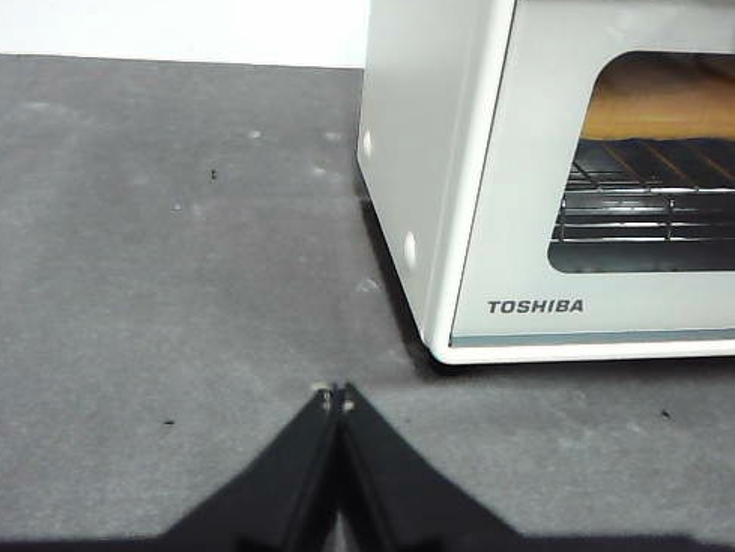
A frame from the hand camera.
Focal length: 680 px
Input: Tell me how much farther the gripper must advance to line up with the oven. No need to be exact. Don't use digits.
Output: one hundred twenty-nine millimetres
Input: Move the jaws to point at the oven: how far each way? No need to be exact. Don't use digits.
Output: right sixty millimetres and up forty-nine millimetres
